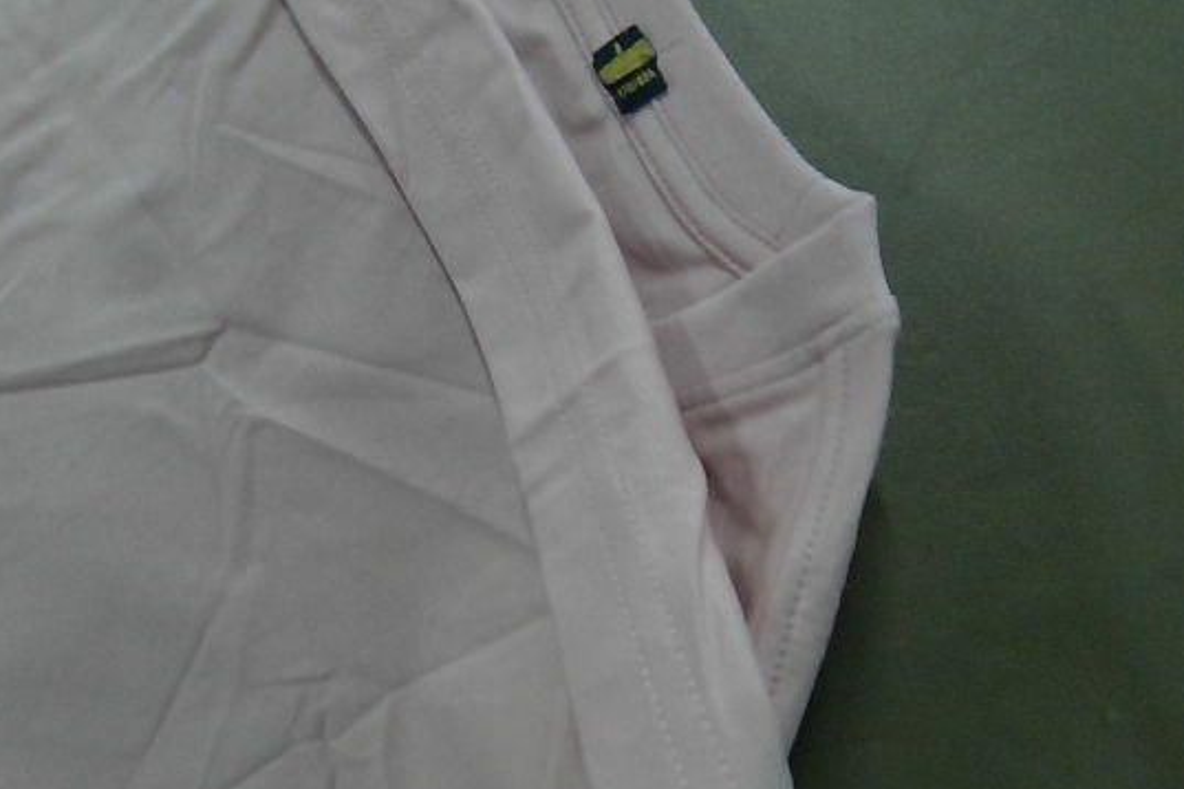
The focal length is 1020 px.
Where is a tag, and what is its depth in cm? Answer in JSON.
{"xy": [629, 69], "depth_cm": 21.7}
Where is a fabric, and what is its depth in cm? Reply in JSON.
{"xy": [378, 413], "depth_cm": 22.6}
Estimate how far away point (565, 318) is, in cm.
21.4
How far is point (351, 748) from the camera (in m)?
0.224
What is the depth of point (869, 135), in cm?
21.1
